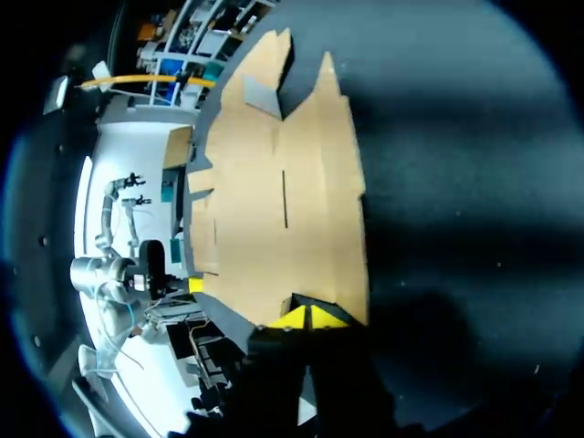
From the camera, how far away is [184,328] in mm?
1466

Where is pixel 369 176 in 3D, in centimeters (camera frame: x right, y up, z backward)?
(3.1, 2.8, -8.8)

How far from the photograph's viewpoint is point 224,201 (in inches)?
9.56

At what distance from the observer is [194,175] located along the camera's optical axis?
0.880 ft

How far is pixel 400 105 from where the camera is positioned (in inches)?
2.75

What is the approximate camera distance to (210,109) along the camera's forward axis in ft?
1.294

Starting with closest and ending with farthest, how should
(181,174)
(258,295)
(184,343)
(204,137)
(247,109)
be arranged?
(258,295), (247,109), (204,137), (181,174), (184,343)

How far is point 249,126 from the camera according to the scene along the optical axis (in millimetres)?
187

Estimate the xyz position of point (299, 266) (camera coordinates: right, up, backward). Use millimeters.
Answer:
(-4, -22, -128)

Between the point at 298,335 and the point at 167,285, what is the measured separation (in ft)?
1.073

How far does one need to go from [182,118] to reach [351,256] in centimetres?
385.5

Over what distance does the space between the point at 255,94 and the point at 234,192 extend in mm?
123

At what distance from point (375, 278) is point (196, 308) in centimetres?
190.4

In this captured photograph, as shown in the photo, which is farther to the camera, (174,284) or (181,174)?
(181,174)

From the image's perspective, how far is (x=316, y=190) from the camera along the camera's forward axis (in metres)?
0.114

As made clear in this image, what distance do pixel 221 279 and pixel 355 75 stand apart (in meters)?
0.290

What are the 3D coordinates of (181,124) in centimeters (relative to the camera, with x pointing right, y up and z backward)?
(-222.5, 196.1, -246.4)

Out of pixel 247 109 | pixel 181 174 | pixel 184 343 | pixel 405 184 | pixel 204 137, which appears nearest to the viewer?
pixel 405 184

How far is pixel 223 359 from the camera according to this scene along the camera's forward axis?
2.019 m

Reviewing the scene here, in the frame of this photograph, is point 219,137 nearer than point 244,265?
No

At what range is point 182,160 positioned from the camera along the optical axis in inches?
40.94

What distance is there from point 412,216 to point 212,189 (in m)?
0.309
